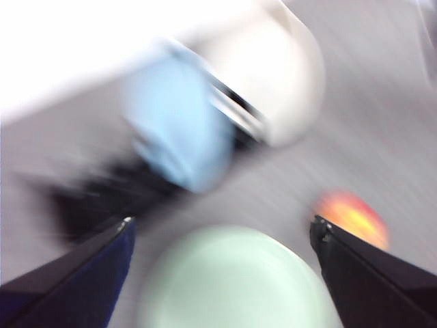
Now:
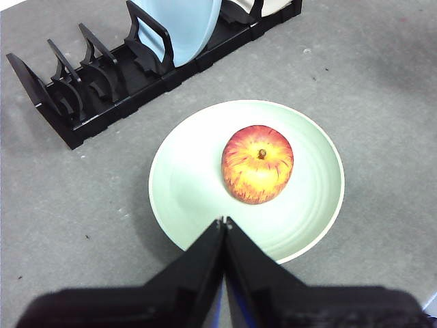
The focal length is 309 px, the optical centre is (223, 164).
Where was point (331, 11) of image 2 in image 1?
[337, 151]
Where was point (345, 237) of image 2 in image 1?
out of view
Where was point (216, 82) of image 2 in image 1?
[229, 211]
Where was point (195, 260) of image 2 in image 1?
on the gripper
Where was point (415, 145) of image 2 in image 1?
hidden
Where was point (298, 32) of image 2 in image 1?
[305, 169]
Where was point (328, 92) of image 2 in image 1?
hidden
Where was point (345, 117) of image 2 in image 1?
hidden
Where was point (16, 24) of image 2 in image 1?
[66, 126]
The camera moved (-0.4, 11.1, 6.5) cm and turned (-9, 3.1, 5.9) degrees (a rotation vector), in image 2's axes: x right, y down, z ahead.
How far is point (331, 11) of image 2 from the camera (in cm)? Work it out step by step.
In image 1: (337, 151)
Lens distortion: small
With the camera's turn undone = (337, 151) rotated by (9, -3.1, -5.9) degrees = (316, 91)
Disparity in y = 91 - 11 = 80 px
Pixels from centre = 91 - 164 = -73 px
Depth = (focal length * move down - pixels from centre * move ahead) / disparity = (309 * 11.1 - (-73) * 6.5) / 80 = (3429.9 - (-474.5)) / 80 = 3904.4 / 80 = 48.8 cm
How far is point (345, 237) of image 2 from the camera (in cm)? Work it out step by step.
In image 1: out of view, so can't triangulate
Depth by eye: about 30.0 cm
